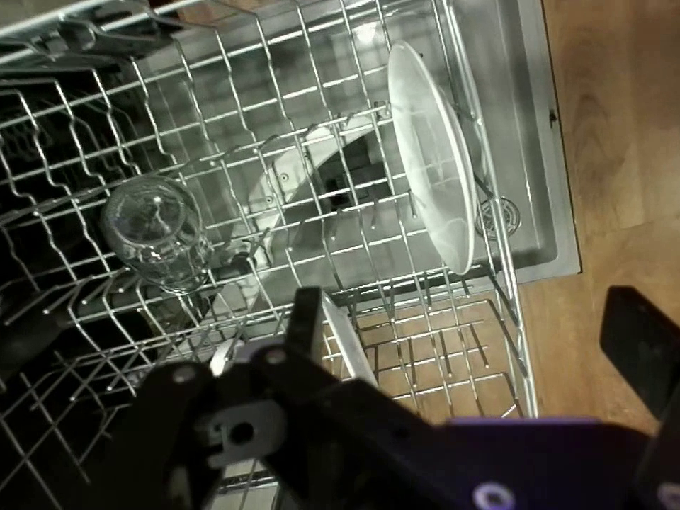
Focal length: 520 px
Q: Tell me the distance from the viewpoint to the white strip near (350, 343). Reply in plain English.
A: The white strip near (350, 343) sits 50.8cm from the camera.
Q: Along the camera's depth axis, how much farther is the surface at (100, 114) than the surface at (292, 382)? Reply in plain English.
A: The surface at (100, 114) is farther from the camera than the surface at (292, 382) by 45.0cm.
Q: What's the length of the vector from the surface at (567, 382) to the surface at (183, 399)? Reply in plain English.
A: Straight-line distance, the surface at (567, 382) to the surface at (183, 399): 133.4cm.
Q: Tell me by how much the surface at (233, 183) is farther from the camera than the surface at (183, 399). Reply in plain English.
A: Along the optical axis, the surface at (233, 183) is offset behind the surface at (183, 399) by 48.1cm.
